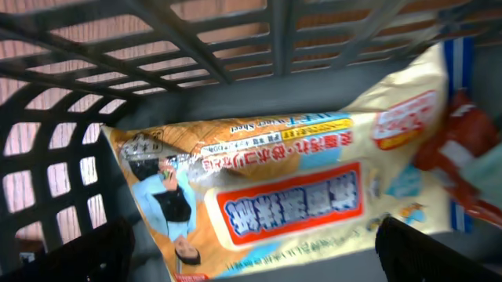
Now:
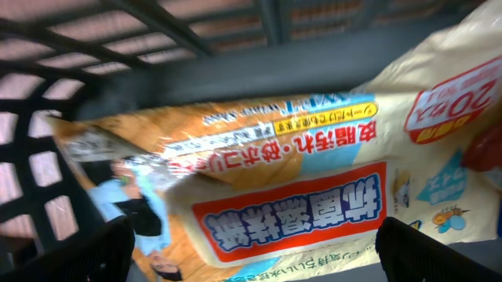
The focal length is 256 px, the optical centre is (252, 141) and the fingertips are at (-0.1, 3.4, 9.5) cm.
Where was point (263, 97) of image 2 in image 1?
[271, 115]
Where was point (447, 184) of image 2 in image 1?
[407, 182]
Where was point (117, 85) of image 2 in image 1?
[150, 105]
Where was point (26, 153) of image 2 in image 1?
[78, 156]
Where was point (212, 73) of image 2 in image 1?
[229, 96]
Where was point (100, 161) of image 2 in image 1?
[148, 160]
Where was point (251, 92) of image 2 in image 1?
[259, 111]
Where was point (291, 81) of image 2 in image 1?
[290, 104]
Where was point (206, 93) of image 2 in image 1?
[224, 112]
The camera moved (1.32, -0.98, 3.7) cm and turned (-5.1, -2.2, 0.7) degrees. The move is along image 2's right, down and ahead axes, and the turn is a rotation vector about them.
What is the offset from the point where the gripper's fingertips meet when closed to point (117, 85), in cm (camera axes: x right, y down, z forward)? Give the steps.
In image 1: (150, 105)
Lens distortion: small
Without the rotation = (150, 105) rotated by (5.1, 2.2, -0.7) degrees = (159, 83)
Disparity in x = 159 − 117 = 42 px
Pixels from centre = 159 − 252 = -93 px
Depth = (focal length × move right − pixels from centre × move ahead) ÷ disparity = (256 × 1.32 − (-93) × 3.7) ÷ 42 = (337.92 − (-344.1)) ÷ 42 = 682.02 ÷ 42 = 16.2 cm
Right of the camera ≈ -8.7 cm
Down from the camera ≈ -3.6 cm
From the fingertips = (right, down, depth) − fingertips = (-8.7, -3.6, 16.2) − (-0.1, 3.4, 9.5) = (-8.6, -7.0, 6.7) cm
Is that point where the fingertips would close? no
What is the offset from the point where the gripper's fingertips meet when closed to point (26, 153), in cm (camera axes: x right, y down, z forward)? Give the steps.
In image 1: (78, 156)
Lens distortion: small
Without the rotation = (78, 156) rotated by (5.1, 2.2, -0.7) degrees = (92, 135)
Disparity in x = 92 − 26 = 66 px
Pixels from centre = 92 − 252 = -160 px
Depth = (focal length × move right − pixels from centre × move ahead) ÷ disparity = (256 × 1.32 − (-160) × 3.7) ÷ 66 = (337.92 − (-592)) ÷ 66 = 929.92 ÷ 66 = 14.1 cm
Right of the camera ≈ -12.7 cm
Down from the camera ≈ 0.6 cm
From the fingertips = (right, down, depth) − fingertips = (-12.7, 0.6, 14.1) − (-0.1, 3.4, 9.5) = (-12.6, -2.8, 4.6) cm
Is that point where the fingertips would close? no
